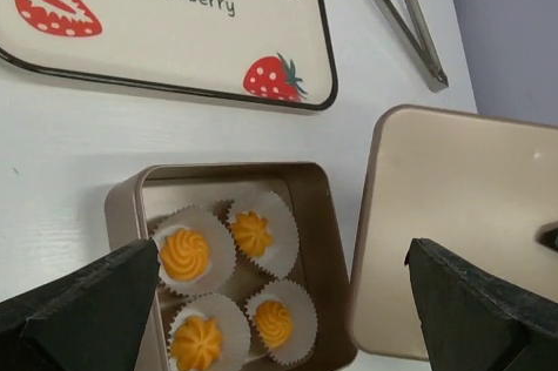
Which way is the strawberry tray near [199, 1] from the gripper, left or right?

The answer is left.

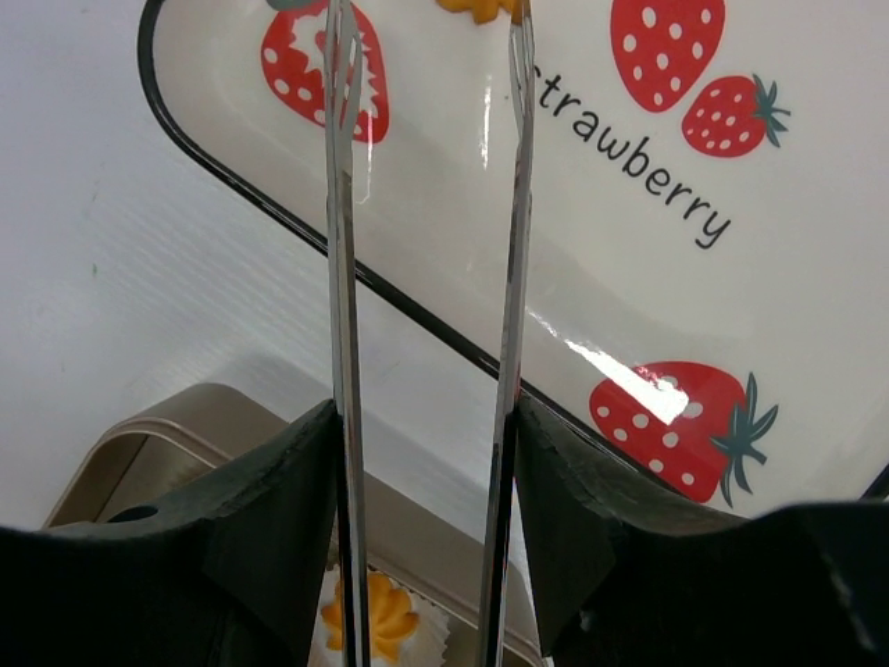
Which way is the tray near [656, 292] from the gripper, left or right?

The answer is right.

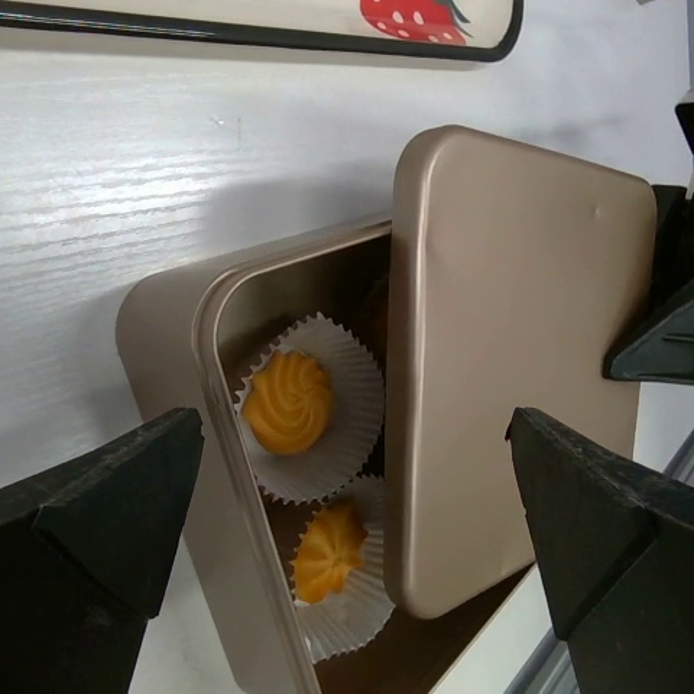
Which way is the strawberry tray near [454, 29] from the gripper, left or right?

The answer is right.

